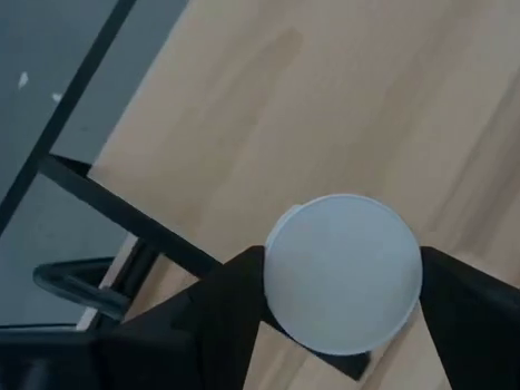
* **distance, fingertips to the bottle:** 0.014 m
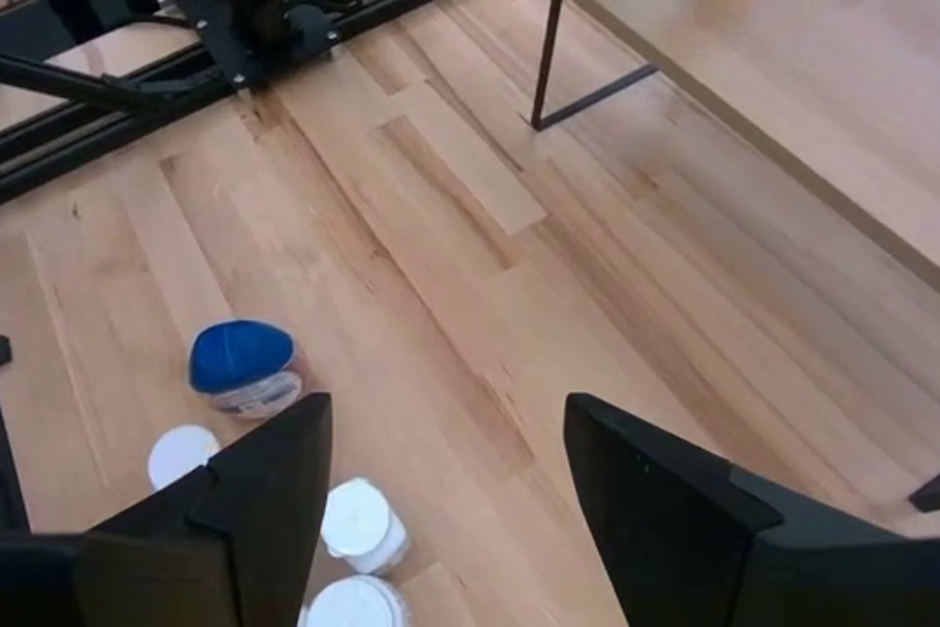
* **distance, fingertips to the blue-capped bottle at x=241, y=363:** 0.265 m
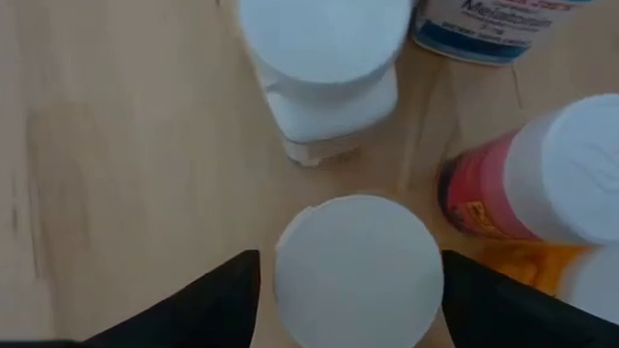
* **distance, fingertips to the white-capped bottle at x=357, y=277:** 0.014 m
